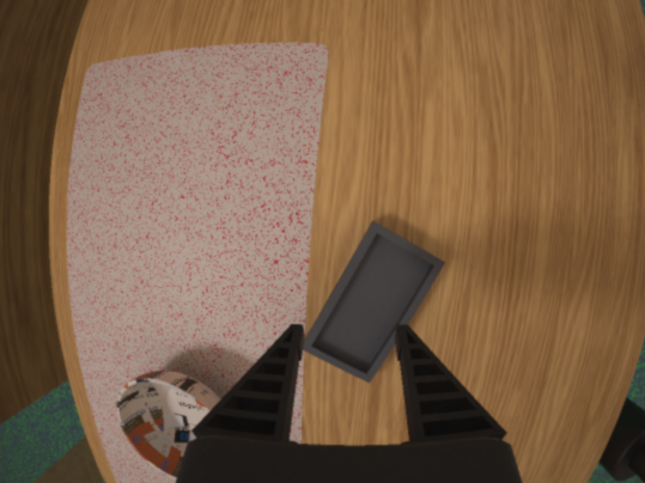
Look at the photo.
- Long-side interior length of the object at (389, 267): 91 mm
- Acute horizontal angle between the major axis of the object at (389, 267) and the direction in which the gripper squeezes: 61 deg
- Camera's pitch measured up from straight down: 8 deg
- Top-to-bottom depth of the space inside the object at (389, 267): 8 mm
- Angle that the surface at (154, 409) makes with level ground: 44 deg
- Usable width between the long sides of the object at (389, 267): 45 mm
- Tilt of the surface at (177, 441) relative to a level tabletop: 47 deg
